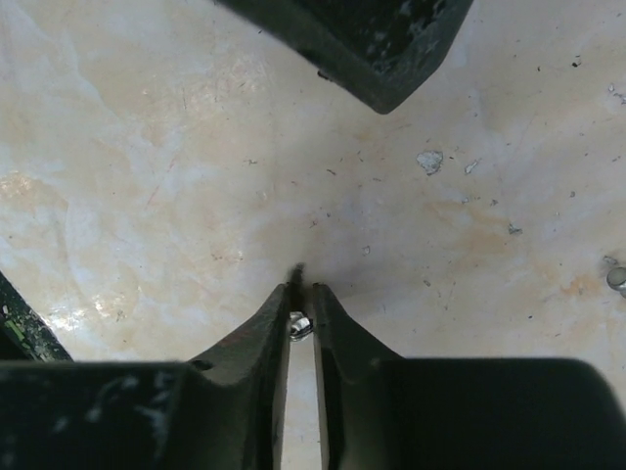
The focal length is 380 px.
Input: How far does point (388, 88) lie from the point of view of this shot?
Output: 5.4 cm
Input: How far does point (5, 165) lie from the point of view of this shot?
Output: 13.0 cm
Input: How far does point (137, 93) lie from the point of view of this shot?
Output: 12.2 cm
Input: How far does point (509, 161) lie from the point of view of this shot?
Output: 13.2 cm
Input: How far does point (7, 343) lie from the point of view of this shot?
Output: 17.3 cm
Input: How far does point (509, 313) lie from the point of view of this shot?
Output: 15.7 cm
Input: Depth of point (513, 345) from the viewer?
Output: 16.4 cm
Input: I'm wondering how far point (137, 93) is from point (509, 313).
Output: 16.2 cm
